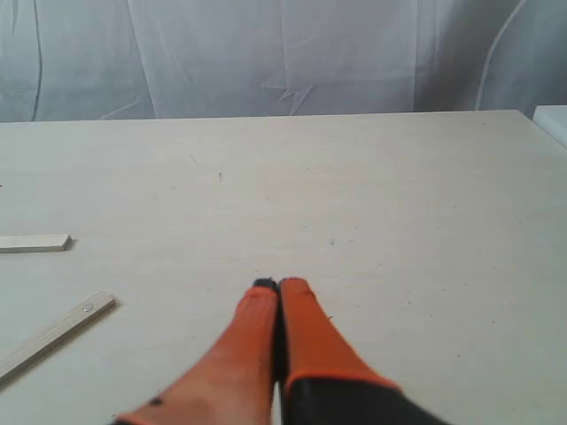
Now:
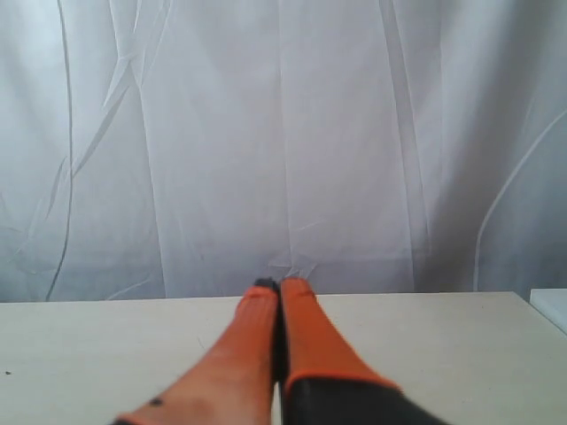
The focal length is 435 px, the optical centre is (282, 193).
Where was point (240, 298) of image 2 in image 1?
[233, 119]
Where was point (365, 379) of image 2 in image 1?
on the gripper
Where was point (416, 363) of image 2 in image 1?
[411, 175]
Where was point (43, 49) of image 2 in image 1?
out of view
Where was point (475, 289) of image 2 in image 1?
[476, 109]
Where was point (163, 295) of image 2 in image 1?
[153, 118]
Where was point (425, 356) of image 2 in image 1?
[421, 169]
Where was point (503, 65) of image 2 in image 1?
out of view
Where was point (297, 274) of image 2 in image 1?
[292, 96]
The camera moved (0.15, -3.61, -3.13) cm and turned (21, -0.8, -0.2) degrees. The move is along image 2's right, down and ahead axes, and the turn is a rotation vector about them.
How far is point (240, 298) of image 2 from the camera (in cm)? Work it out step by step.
Same point in image 1: (233, 119)
Lens distortion: small
Without the rotation = (233, 119) rotated by (-21, 0.8, 0.2) degrees = (239, 280)
Parallax in y = 280 - 298 = -18 px
Pixels from centre = 280 - 193 = 87 px
Depth = (focal length * move down - pixels from centre * move ahead) / parallax = (435 * (-3.61) - 87 * (-3.13)) / (-18) = (-1570.35 - (-272.31)) / (-18) = -1298.04 / (-18) = 72.1 cm
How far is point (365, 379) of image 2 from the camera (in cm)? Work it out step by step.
Same point in image 1: it moves with the camera, so can't triangulate
Estimated depth ≈ 7.1 cm
